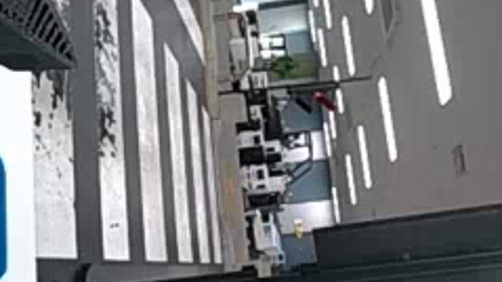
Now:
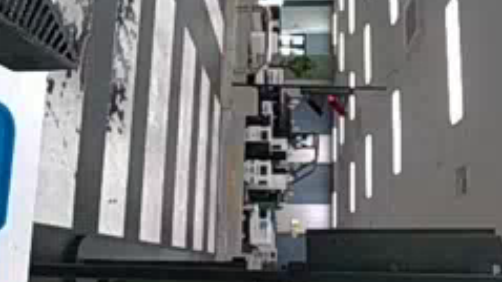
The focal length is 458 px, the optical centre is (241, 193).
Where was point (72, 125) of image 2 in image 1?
[64, 155]
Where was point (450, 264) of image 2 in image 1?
[462, 245]
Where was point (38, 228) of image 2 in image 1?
[42, 262]
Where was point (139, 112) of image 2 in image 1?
[130, 133]
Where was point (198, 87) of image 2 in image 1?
[185, 100]
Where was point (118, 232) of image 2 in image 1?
[124, 256]
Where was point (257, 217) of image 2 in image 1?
[260, 222]
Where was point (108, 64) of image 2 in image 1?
[92, 89]
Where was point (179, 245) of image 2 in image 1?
[186, 260]
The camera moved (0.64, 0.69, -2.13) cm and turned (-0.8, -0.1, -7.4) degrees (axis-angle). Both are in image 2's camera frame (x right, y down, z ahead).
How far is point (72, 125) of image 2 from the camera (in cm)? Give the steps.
In image 1: (64, 155)
Lens distortion: small
With the camera's turn undone = (64, 155) rotated by (0.8, 0.1, 7.4) degrees = (71, 126)
Disparity in x = 71 - 72 = -1 px, too small to triangulate
Estimated depth ≈ 235.4 cm
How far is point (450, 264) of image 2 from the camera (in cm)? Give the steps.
In image 1: (462, 245)
Lens distortion: small
With the camera's turn undone = (462, 245) rotated by (0.8, 0.1, 7.4) degrees = (454, 267)
Disparity in x = 454 - 450 = 4 px, too small to triangulate
Estimated depth ≈ 162.5 cm
